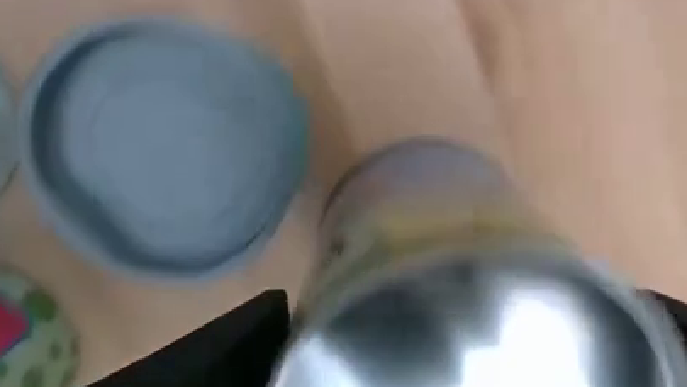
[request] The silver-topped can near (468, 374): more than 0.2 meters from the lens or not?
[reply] no
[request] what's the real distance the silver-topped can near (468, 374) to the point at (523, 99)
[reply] 0.104 meters
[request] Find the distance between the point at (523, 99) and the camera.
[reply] 0.159 meters
